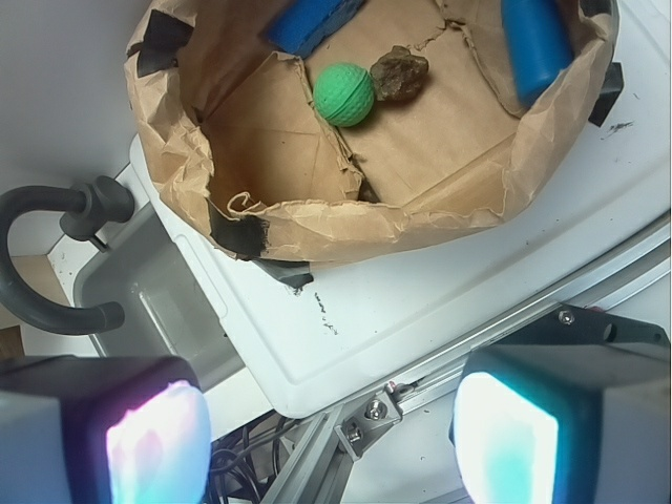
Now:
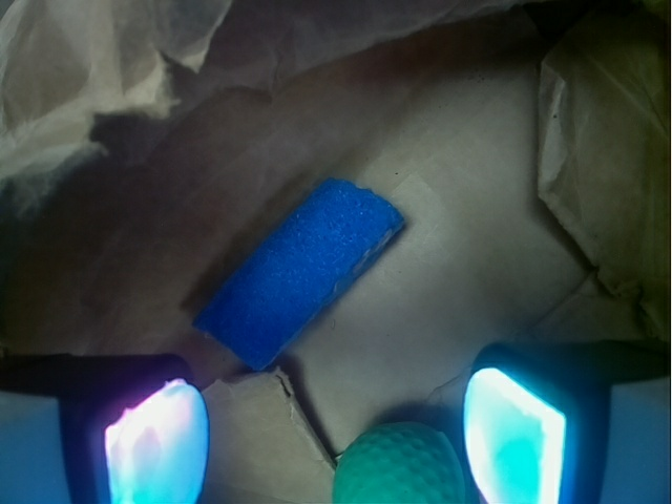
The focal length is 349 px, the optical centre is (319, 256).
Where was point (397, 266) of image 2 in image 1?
[361, 18]
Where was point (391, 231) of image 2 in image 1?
out of view
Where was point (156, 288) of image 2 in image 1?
[250, 18]
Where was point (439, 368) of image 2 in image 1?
[373, 63]
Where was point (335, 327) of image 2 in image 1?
[329, 47]
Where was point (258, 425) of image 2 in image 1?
[285, 93]
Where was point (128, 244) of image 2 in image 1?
out of view
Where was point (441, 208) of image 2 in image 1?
out of view
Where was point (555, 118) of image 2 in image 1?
out of view
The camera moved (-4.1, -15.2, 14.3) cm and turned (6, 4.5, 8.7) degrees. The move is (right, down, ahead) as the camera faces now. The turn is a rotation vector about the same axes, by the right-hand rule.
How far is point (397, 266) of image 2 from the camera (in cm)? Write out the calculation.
Same point in image 1: (361, 18)
Lens distortion: too large to triangulate
Estimated depth: about 11.9 cm
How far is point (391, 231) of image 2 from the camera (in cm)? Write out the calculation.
Same point in image 1: out of view, so can't triangulate
Estimated depth: about 10.5 cm
